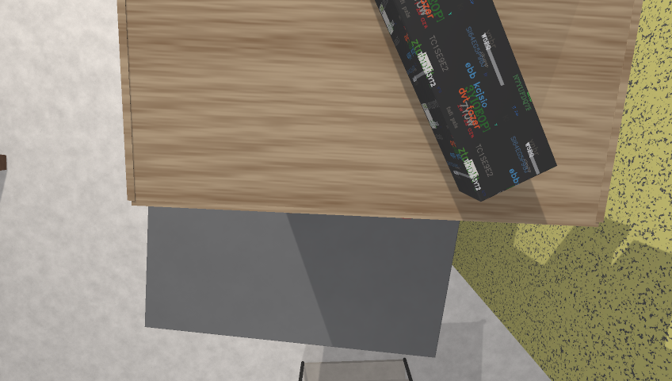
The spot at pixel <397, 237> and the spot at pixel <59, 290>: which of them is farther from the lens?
The spot at pixel <59, 290>, I'd say.
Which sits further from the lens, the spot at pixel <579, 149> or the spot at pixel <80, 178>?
The spot at pixel <80, 178> is deeper.
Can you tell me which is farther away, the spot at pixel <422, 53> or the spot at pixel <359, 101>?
That's the spot at pixel <359, 101>.
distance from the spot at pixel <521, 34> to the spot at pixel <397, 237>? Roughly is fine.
roughly 568 mm
